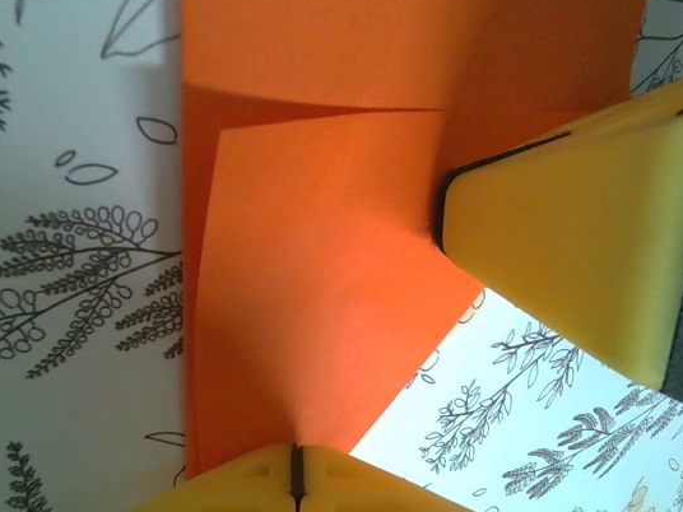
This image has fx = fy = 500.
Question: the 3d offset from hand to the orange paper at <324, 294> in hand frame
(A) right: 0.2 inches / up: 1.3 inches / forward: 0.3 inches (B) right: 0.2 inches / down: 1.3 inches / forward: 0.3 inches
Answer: A

